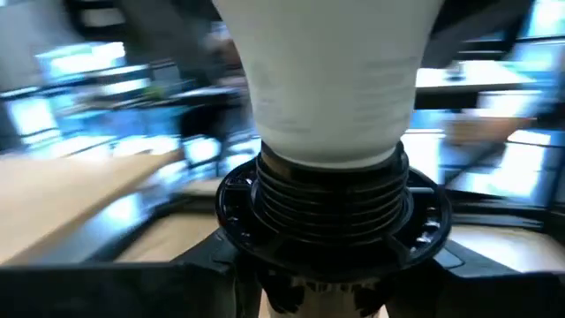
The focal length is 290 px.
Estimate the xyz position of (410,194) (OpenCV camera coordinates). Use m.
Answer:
(0.034, 0.009, 0.076)

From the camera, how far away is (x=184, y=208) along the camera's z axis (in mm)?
661

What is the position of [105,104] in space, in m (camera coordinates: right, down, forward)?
(-1.432, -0.458, 2.260)

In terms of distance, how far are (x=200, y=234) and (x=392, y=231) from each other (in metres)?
0.567

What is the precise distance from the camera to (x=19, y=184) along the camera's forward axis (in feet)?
2.434

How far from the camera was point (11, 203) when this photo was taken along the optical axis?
2.068ft

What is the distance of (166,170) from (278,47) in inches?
32.40

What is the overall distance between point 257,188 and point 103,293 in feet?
0.145

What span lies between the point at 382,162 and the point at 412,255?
21mm

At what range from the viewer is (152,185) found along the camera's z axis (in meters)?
0.755

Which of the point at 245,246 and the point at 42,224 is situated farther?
the point at 42,224

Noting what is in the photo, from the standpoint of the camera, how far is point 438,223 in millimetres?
69

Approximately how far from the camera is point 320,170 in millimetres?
66

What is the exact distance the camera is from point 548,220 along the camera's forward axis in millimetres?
476

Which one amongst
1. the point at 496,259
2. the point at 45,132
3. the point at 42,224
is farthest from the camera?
the point at 45,132

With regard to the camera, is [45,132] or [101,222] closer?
[101,222]

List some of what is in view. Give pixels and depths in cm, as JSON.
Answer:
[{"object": "black socket", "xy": [330, 216], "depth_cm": 6.5}]

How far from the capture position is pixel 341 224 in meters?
0.065
